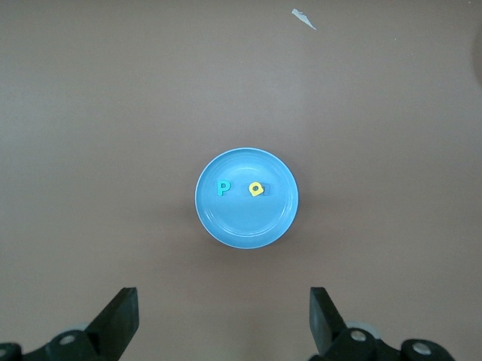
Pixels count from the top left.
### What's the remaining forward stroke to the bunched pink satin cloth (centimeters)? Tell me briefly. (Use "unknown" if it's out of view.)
unknown

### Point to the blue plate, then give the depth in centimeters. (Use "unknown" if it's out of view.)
x=226, y=225, 58.1 centimetres

